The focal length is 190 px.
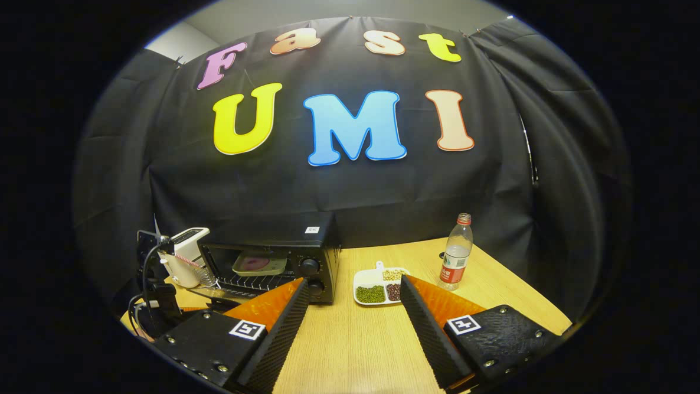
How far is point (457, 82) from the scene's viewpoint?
57.5cm

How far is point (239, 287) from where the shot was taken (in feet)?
1.19

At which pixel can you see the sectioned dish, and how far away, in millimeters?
[381, 286], 417 millimeters

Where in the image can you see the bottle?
(456, 254)

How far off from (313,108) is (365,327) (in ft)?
2.37

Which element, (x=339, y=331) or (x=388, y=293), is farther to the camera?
(x=388, y=293)

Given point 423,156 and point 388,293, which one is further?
point 423,156

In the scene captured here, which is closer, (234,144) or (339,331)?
(339,331)

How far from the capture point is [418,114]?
0.59m

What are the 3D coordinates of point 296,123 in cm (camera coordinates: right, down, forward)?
(-18.3, -28.7, 58.8)

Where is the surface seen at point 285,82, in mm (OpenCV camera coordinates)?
(-244, -494, 561)

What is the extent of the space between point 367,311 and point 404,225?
388 mm

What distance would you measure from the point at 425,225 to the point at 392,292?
1.159 feet

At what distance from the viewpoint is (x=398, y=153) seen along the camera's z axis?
0.61 m

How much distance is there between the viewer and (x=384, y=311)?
34.1 cm

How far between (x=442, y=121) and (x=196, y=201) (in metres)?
1.07

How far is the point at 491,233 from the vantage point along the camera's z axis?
0.66m

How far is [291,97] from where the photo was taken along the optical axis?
0.57 metres

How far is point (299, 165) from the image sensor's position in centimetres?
61.3
